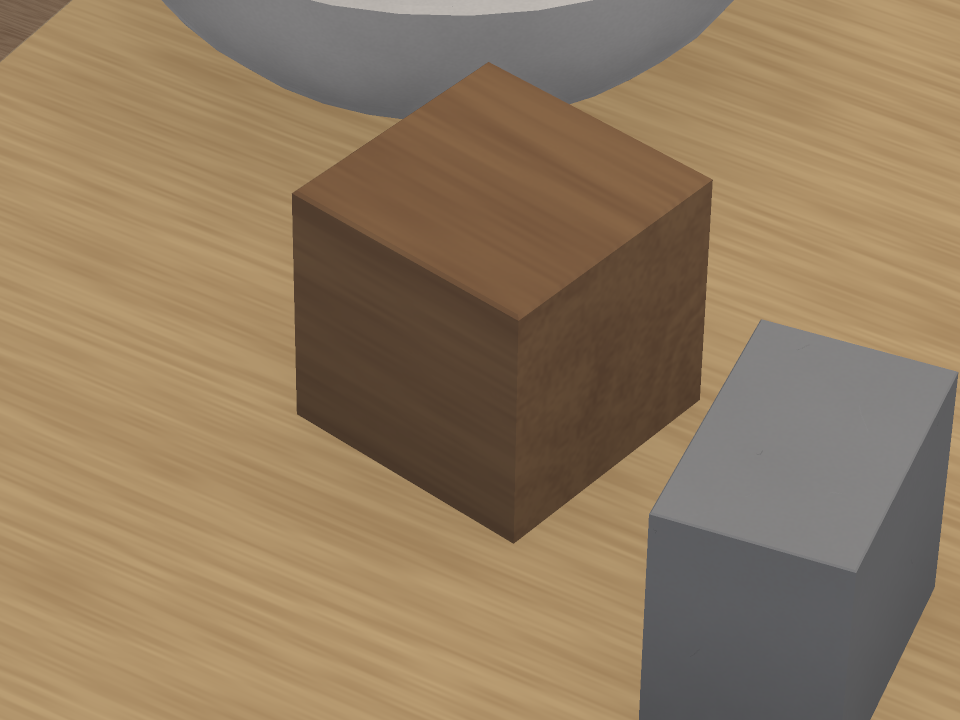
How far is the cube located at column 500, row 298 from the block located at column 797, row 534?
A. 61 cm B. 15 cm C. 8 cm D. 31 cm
C. 8 cm
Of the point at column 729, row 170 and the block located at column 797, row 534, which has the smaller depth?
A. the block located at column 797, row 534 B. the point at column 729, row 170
A. the block located at column 797, row 534
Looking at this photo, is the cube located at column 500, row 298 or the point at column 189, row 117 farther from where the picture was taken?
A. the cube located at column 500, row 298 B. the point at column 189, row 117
B. the point at column 189, row 117
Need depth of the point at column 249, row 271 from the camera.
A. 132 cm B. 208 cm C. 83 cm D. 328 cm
C. 83 cm
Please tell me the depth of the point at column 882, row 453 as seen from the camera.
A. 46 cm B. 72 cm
B. 72 cm
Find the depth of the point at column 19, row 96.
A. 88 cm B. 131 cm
A. 88 cm
